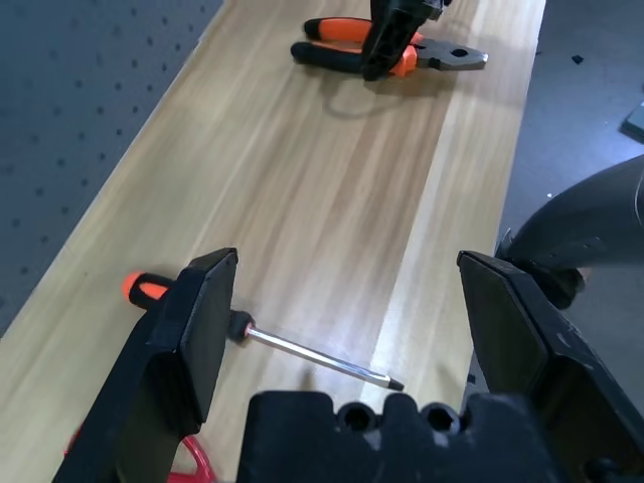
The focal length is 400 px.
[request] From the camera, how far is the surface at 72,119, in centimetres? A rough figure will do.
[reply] 27 centimetres
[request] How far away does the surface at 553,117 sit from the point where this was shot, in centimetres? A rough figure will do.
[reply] 99 centimetres
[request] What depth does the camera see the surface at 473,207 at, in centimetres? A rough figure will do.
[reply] 26 centimetres
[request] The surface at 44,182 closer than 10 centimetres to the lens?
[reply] no
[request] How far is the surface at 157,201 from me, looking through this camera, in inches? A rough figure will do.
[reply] 12 inches
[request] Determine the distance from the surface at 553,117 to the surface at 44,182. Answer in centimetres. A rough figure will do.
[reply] 110 centimetres
